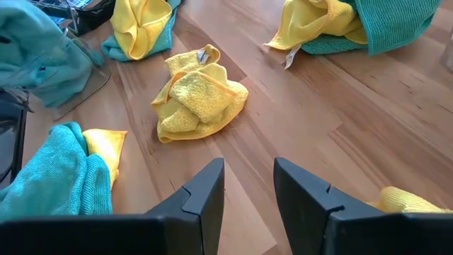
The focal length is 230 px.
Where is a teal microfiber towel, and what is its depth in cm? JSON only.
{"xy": [60, 185], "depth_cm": 27.3}
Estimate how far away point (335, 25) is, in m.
0.26
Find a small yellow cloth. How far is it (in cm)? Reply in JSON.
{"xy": [313, 18], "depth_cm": 27.2}
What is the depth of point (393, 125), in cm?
22.3
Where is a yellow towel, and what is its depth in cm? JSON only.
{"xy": [199, 102], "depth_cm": 27.6}
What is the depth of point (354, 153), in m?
0.22
